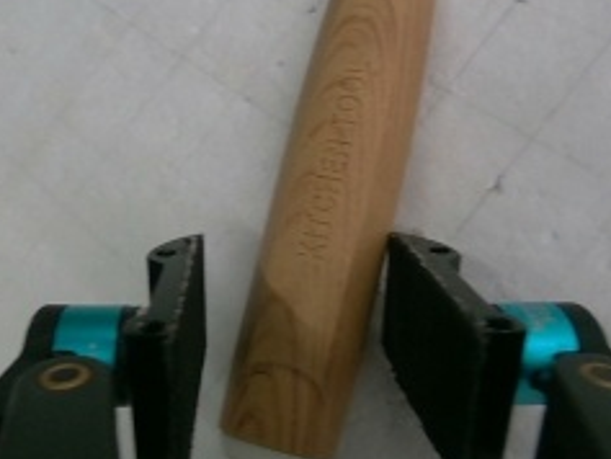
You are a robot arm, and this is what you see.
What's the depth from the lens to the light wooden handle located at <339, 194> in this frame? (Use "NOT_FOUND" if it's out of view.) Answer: 4.3in
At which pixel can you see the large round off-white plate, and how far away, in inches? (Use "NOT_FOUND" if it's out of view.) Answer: NOT_FOUND
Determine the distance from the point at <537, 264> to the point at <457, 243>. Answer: 0.6in
